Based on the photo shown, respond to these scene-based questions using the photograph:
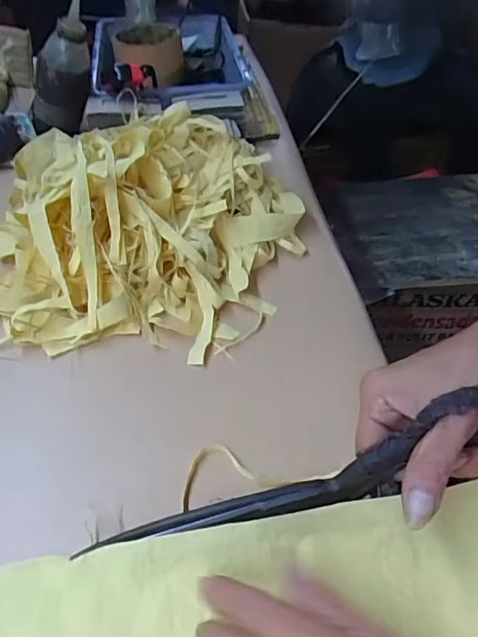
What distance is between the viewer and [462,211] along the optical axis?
771 mm

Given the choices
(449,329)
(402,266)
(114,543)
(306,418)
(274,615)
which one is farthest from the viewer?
(449,329)

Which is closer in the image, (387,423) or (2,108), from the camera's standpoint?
(387,423)

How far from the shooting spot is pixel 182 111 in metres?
0.46

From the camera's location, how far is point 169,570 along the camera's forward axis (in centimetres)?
26.1

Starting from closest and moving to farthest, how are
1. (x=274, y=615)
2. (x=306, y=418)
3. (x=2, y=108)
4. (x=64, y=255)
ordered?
(x=274, y=615)
(x=306, y=418)
(x=64, y=255)
(x=2, y=108)

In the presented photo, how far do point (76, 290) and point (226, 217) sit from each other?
5.32 inches

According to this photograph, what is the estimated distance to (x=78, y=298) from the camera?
381mm

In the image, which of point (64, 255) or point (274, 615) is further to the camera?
point (64, 255)

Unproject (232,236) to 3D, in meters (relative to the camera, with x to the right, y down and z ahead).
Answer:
(-0.006, -0.069, 0.425)

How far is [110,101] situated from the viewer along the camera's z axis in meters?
0.51

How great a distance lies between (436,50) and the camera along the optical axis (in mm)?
947

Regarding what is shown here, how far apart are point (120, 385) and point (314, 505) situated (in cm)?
16.9

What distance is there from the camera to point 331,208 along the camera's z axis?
2.450 ft

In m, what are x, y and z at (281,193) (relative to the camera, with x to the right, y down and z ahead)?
(0.037, -0.111, 0.456)

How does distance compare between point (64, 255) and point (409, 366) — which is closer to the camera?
point (409, 366)

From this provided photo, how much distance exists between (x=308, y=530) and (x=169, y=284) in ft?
0.67

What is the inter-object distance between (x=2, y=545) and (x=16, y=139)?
0.38 metres

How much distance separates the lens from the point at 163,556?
0.26 meters

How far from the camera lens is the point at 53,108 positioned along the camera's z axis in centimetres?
51.3

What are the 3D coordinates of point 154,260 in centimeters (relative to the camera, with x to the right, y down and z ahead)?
(-6.2, -4.3, 37.7)

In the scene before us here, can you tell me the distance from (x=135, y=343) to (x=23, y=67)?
0.34 metres

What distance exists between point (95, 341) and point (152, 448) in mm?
89
